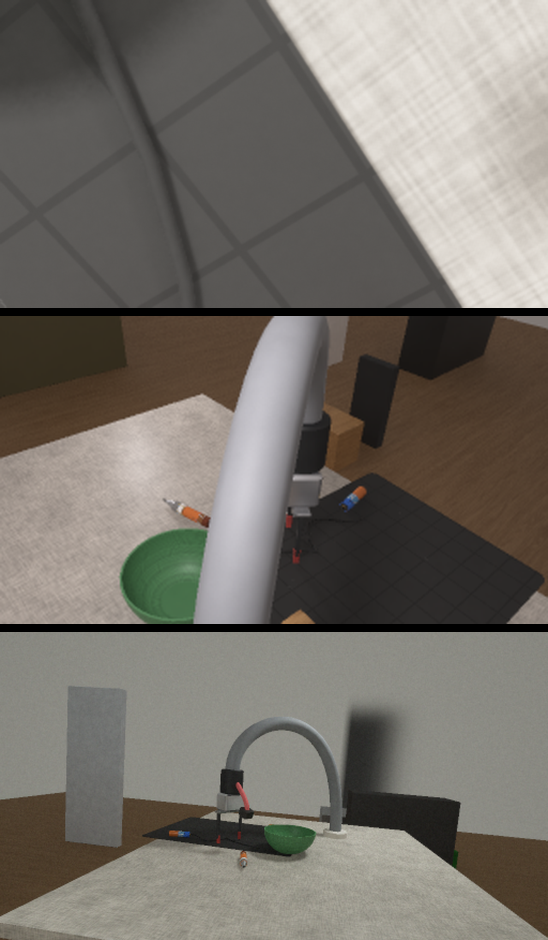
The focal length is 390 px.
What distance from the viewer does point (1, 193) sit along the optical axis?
0.352 feet

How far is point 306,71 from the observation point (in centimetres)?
9.6

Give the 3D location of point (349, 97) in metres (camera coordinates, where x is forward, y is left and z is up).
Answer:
(0.099, -0.019, 0.014)

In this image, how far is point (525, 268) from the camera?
4.48 inches

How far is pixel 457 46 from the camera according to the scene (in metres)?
0.095

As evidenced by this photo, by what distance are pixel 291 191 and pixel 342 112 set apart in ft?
0.083

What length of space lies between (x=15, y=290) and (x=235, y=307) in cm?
6.7

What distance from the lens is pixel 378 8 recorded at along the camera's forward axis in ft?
0.305

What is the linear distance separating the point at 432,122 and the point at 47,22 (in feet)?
0.326

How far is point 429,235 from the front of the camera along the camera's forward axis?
4.37 inches

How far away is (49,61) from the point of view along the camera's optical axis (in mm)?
96

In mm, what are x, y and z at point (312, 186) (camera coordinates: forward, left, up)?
(105, -11, -9)

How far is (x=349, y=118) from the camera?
10.1 cm

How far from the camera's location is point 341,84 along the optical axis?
3.88 inches

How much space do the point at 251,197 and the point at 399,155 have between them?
0.042 metres

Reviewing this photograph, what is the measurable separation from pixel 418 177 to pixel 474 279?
0.124ft

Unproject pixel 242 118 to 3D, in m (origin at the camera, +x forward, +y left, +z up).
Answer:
(0.099, 0.008, 0.009)
